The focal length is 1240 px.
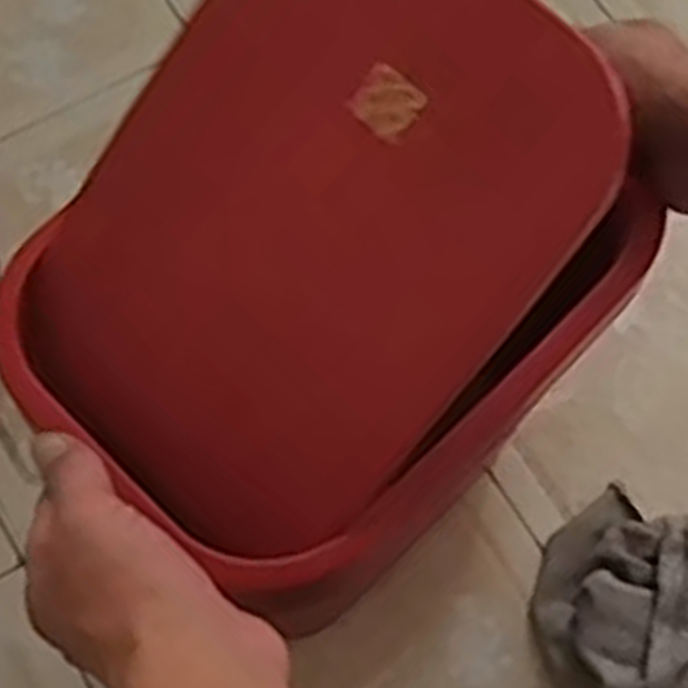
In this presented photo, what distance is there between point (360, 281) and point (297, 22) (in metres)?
0.110

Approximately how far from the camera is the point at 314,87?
517 mm

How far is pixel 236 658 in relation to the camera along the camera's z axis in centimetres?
40.2

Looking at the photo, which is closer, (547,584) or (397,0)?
(397,0)

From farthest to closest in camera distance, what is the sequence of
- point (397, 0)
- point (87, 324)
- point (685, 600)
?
point (685, 600)
point (87, 324)
point (397, 0)

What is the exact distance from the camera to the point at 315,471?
0.528 m

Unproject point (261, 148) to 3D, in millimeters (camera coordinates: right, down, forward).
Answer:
(-35, -83, 527)

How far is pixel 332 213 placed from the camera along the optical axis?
526mm

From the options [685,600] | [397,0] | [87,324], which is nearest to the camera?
[397,0]

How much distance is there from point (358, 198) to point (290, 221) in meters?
0.031

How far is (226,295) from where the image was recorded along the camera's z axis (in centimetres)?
53.5

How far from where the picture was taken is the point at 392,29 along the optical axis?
19.62 inches

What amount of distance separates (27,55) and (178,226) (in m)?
0.534

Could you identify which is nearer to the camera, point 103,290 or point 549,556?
point 103,290

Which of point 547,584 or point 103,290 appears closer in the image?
point 103,290

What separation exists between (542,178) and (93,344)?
0.207 meters

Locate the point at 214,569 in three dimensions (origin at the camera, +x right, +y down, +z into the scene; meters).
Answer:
(-0.052, 0.091, 0.506)

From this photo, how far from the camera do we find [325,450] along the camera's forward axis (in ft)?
1.731

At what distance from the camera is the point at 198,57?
1.716 ft

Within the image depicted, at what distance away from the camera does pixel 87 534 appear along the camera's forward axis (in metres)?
0.429

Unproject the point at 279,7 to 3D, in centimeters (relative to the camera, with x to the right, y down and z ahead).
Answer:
(-2.7, -13.9, 51.3)

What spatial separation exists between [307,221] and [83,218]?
0.318ft

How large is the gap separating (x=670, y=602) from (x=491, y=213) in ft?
1.239
